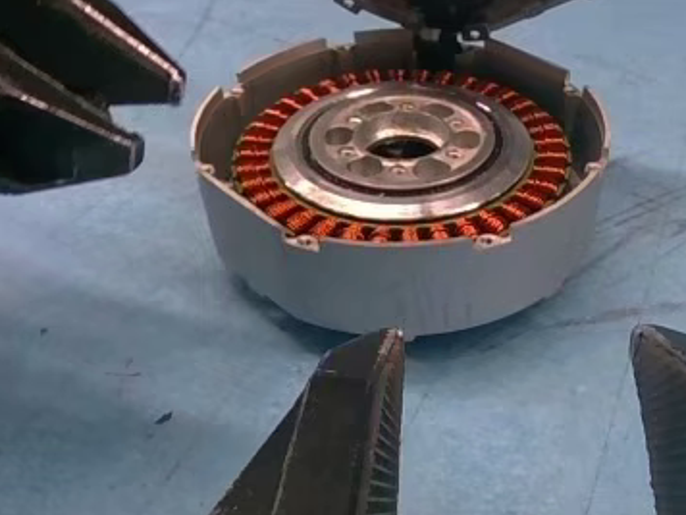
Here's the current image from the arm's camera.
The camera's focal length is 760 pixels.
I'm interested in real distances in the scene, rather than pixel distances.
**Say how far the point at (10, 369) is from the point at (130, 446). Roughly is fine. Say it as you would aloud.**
Thirty-seven millimetres.

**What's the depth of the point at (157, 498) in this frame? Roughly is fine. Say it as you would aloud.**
One hundred forty-five millimetres.

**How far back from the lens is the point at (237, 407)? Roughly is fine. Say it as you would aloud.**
One hundred sixty-one millimetres.

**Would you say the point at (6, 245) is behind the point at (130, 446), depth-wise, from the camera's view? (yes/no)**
Yes.

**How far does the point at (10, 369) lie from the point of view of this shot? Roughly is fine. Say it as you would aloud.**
One hundred seventy-three millimetres.

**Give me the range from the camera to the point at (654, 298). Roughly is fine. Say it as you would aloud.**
One hundred seventy-nine millimetres.

